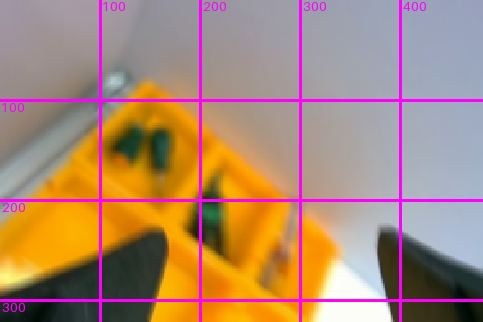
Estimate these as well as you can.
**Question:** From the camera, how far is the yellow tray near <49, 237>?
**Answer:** Somewhere near 37.9 cm.

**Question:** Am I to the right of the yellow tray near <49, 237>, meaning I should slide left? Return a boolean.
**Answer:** True

